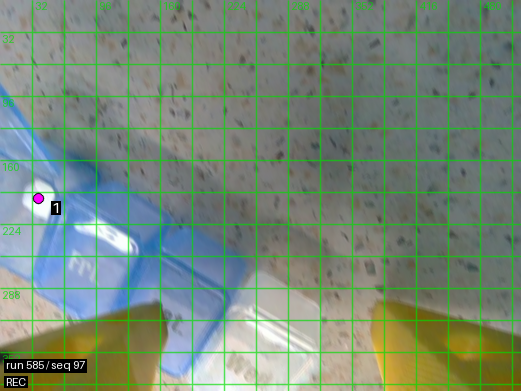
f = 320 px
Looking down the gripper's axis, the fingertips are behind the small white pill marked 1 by three centimetres.
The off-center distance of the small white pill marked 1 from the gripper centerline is eight centimetres to the left.
